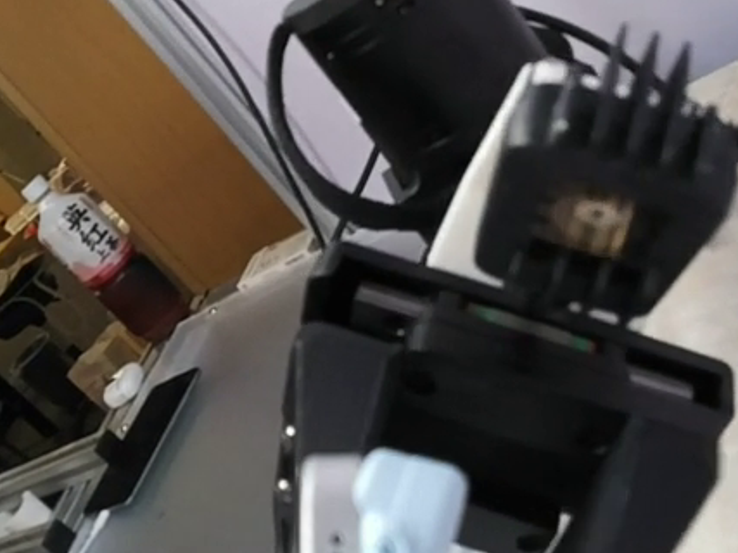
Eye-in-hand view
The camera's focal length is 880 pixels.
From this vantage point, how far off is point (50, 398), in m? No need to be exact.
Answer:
about 3.47 metres
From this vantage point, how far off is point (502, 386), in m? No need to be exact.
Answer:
about 0.18 metres
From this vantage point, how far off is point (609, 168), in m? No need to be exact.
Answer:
about 0.13 metres
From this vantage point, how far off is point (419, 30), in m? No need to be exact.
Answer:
about 0.23 metres
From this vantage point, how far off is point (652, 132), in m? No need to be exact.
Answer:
about 0.12 metres
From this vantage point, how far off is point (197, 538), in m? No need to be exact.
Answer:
about 0.61 metres
